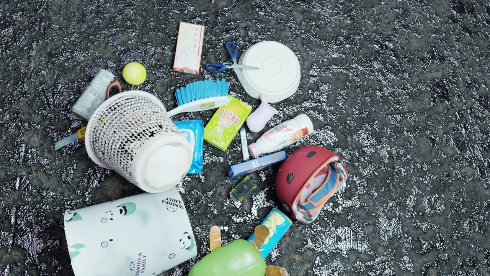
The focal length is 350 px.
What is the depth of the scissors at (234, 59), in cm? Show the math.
Edges: (205, 68), (259, 68)
Real size across the view ≈ 16.2 cm
Apparent size = 259 − 205 = 54 px
Distance from the camera = focal length × real size / apparent size = 350 × 16.2 / 54 = 105.0 cm
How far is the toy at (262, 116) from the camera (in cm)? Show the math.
Edges: (269, 104), (247, 126)
Real size across the view ≈ 9.3 cm
Apparent size = √((269 − 247)² + (126 − 104)²) = 31 px
Distance from the camera = focal length × real size / apparent size = 350 × 9.3 / 31 = 105.0 cm
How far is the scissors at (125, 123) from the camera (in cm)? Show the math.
Edges: (85, 129), (166, 129)
Real size across the view ≈ 22.7 cm
Apparent size = 166 − 85 = 81 px
Distance from the camera = focal length × real size / apparent size = 350 × 22.7 / 81 = 98.1 cm
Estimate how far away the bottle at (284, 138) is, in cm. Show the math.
Edges: (249, 152), (311, 121)
Real size across the view ≈ 20.4 cm
Apparent size = √((311 − 249)² + (152 − 121)²) = 69 px
Distance from the camera = focal length × real size / apparent size = 350 × 20.4 / 69 = 103.5 cm
